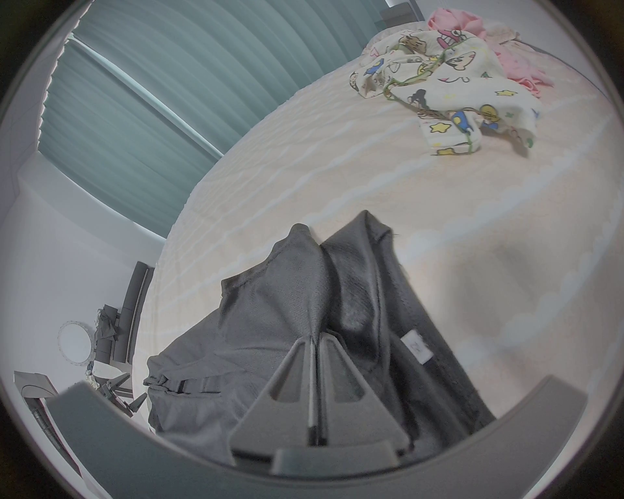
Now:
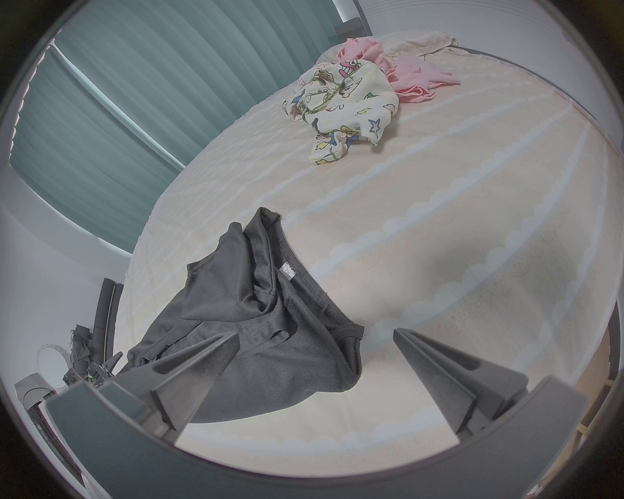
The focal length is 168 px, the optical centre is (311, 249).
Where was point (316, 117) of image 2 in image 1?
[420, 88]
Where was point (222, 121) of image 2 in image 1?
[263, 108]
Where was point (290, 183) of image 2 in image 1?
[396, 178]
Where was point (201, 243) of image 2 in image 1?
[242, 253]
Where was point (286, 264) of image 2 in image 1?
[414, 333]
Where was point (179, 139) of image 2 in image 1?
[218, 126]
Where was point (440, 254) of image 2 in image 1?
out of view
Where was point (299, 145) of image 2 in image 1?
[390, 124]
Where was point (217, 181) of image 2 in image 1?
[263, 169]
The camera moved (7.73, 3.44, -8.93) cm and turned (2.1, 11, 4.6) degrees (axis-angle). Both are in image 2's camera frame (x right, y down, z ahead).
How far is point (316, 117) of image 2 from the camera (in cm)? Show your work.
In image 1: (420, 88)
Lens distortion: too large to triangulate
Estimated depth ≈ 24.4 cm
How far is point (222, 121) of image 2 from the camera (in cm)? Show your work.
In image 1: (263, 108)
Lens distortion: too large to triangulate
Estimated depth ≈ 105.2 cm
